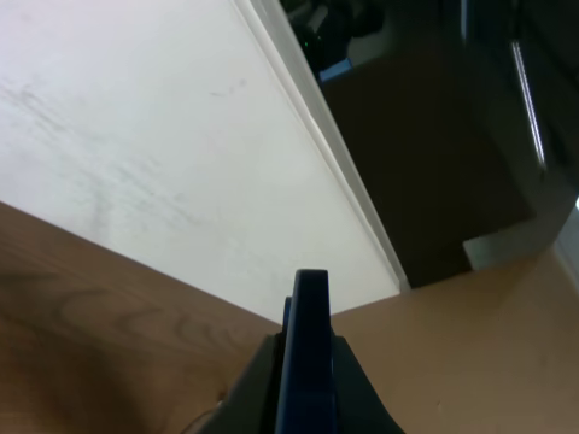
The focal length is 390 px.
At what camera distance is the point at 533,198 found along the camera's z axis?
81.3 cm

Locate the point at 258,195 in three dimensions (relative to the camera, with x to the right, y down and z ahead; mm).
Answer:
(-42, -30, 552)

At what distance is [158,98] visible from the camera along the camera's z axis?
381 millimetres

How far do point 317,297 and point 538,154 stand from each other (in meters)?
0.75

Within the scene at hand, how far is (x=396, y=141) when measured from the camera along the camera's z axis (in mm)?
587

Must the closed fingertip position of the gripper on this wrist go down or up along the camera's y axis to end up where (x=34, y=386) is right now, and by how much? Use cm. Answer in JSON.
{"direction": "down", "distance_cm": 15.0}

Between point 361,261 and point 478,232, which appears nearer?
point 361,261

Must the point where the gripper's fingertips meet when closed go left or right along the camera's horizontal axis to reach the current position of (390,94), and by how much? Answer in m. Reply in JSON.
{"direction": "right", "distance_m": 0.128}

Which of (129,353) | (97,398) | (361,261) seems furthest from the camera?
(361,261)

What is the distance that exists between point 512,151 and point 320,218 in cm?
35.7

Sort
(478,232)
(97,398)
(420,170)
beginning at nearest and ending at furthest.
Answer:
(97,398) → (420,170) → (478,232)

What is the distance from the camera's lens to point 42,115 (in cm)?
37.7

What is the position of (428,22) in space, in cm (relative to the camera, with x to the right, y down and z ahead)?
(15.7, -21.9, 43.2)

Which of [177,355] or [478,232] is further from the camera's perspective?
[478,232]

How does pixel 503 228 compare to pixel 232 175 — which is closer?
pixel 232 175

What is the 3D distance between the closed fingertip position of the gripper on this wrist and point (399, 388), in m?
1.01

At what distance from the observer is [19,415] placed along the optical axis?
1.342 feet

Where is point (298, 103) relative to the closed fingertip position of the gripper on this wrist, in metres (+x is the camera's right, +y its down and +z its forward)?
(0.006, -0.153, 0.316)

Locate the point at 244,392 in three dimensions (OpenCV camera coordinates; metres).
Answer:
(-0.008, 0.030, 0.066)

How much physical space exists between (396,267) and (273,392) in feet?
3.04

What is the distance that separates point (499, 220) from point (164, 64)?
0.80 m

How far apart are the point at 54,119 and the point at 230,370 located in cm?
60.5

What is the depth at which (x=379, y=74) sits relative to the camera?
18.77 inches

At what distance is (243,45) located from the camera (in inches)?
13.51

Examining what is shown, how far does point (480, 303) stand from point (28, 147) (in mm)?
986

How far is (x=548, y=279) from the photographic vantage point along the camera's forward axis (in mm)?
928

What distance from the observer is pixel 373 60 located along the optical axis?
0.46 meters
